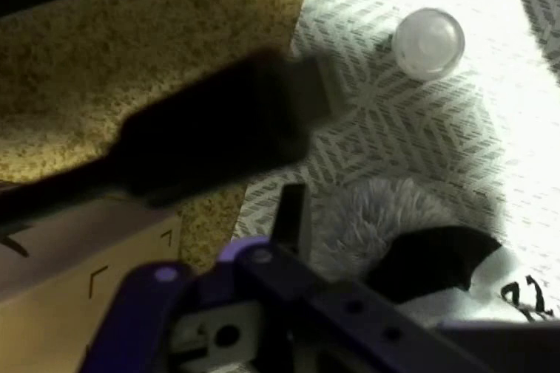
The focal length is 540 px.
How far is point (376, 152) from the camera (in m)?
0.333
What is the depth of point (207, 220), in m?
0.356
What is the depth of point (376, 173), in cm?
33.5
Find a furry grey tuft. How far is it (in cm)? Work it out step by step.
Location: (379, 209)
Opposite edges: (351, 183), (388, 249)
Size in pixels = sqrt((388 - 351)**2 + (249 - 183)**2) = 76 px
Real size ~ 4.3 cm
Distance from the camera = focal length * real size / size in pixels = 540 * 4.3 / 76 = 30.6 cm
